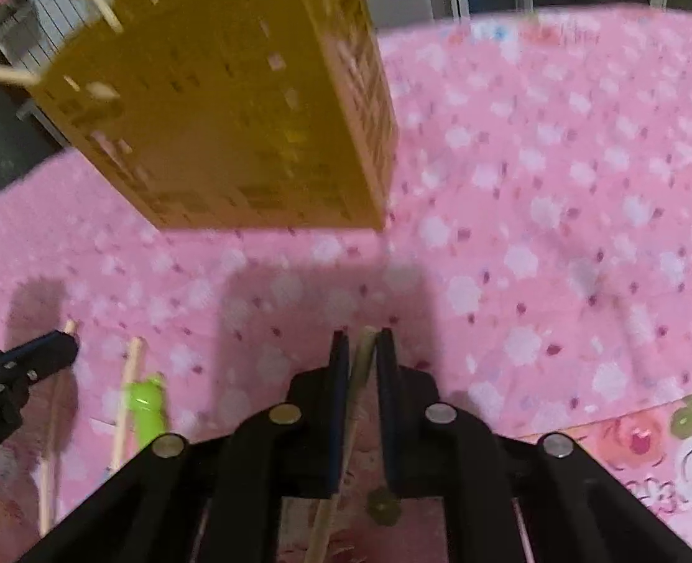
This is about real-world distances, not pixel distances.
dist pixel (393,519) to pixel (361,349):
66 millimetres
distant one of pixel (383,51), pixel (393,519):
pixel (383,51)
estimated depth of pixel (434,531):
114 millimetres
real distance pixel (434,531) to pixel (142,334):
171 millimetres
pixel (267,382) distance from lens:
158 millimetres
depth of pixel (361,349):
129 millimetres
